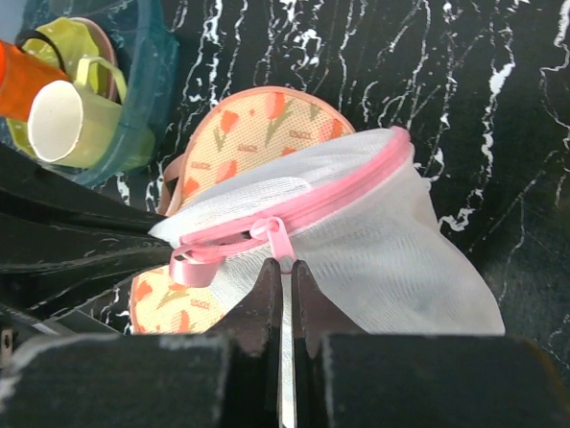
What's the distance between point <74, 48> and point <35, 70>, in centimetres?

roughly 7.2 cm

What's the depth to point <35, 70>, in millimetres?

roughly 465 mm

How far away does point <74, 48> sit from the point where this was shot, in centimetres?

roughly 51.4 cm

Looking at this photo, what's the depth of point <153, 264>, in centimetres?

roughly 19.2 cm

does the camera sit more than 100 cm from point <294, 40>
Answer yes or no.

no

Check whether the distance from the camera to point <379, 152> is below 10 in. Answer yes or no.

yes

